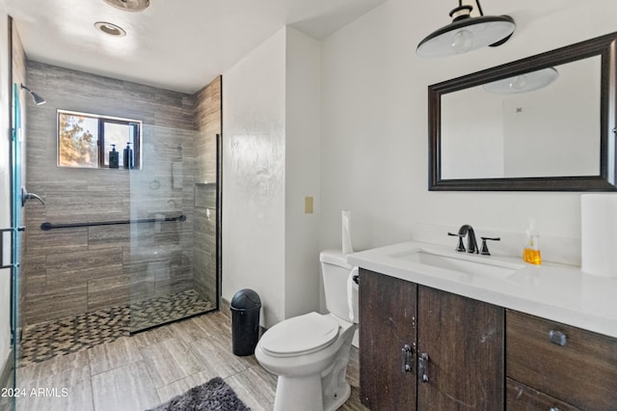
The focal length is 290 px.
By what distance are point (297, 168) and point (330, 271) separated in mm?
826

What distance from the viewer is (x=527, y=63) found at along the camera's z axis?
1.34 meters

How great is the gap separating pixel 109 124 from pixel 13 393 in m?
2.42

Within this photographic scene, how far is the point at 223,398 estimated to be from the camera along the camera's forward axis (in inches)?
68.7

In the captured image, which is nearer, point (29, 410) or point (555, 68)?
point (555, 68)

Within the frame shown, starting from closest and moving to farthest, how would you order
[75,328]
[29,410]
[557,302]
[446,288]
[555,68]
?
[557,302] < [446,288] < [555,68] < [29,410] < [75,328]

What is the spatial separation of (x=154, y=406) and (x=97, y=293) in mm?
1889

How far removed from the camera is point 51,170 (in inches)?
110

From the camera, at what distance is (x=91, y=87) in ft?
9.81

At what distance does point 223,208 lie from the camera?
308 cm

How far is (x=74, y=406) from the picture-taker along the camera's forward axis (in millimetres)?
1697

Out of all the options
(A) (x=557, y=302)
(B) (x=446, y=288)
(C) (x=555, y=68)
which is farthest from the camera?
(C) (x=555, y=68)

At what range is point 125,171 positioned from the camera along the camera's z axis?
316 centimetres

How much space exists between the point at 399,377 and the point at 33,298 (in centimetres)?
328

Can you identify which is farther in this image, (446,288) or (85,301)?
(85,301)

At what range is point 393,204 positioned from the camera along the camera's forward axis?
192cm

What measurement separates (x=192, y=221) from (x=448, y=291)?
9.49 ft

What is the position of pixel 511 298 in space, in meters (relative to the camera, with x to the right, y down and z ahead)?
(0.64, 0.29, 0.92)

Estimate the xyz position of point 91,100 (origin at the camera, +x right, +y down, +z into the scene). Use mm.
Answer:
(-2215, -1066, 2986)

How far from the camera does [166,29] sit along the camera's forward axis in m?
2.18

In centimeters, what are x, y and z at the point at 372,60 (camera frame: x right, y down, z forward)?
(44, -100, 202)

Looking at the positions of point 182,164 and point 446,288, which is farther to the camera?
point 182,164

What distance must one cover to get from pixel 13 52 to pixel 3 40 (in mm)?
304
